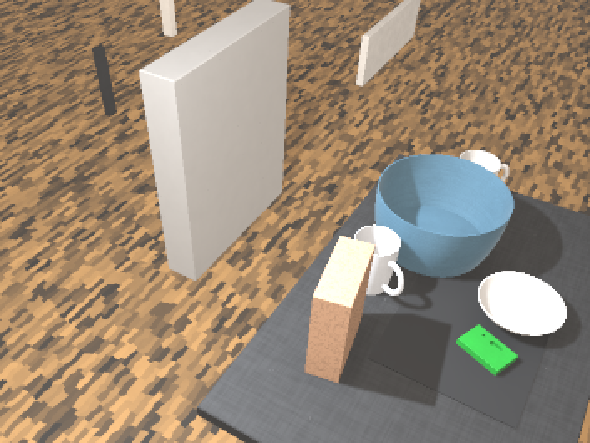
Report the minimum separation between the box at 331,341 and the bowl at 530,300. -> 20.2cm
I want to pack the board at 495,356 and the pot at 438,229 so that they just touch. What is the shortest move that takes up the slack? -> 11.8cm
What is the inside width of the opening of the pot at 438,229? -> 23.9cm
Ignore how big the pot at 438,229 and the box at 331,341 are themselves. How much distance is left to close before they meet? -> 14.7cm
